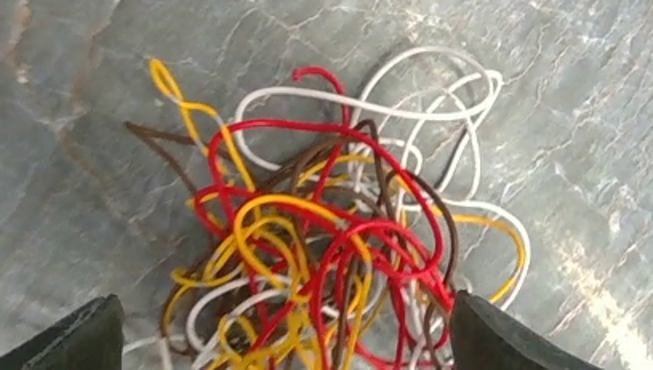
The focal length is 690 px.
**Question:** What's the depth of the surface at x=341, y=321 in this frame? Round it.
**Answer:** 0.22 m

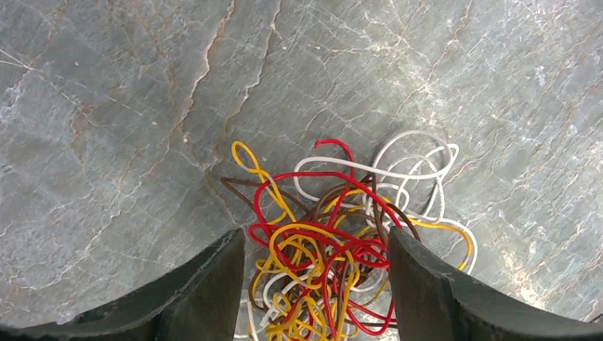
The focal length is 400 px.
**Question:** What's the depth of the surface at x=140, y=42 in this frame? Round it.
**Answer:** 0.17 m

